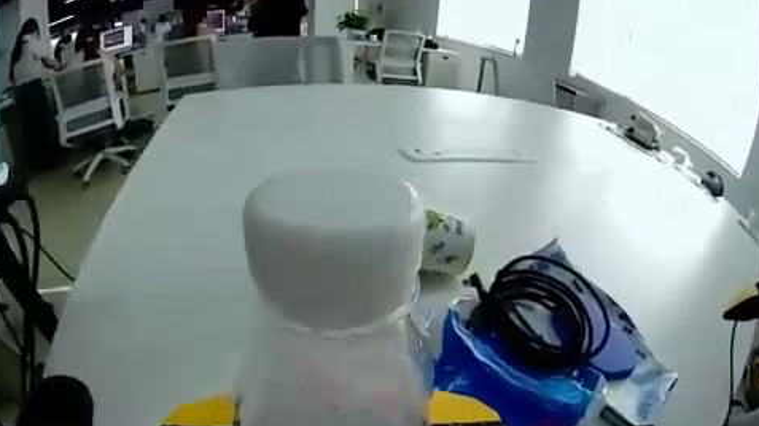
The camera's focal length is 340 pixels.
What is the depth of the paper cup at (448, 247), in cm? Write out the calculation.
True size ≈ 5.1 cm
Opposite edges: (447, 274), (451, 215)
Size in the image = √((451 − 447)² + (274 − 215)²) = 59 px
Distance from the camera = focal length × true size / size in the image = 340 × 5.1 / 59 = 29.4 cm
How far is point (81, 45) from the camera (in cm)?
158.4
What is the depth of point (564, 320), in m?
0.243
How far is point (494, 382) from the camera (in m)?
0.189
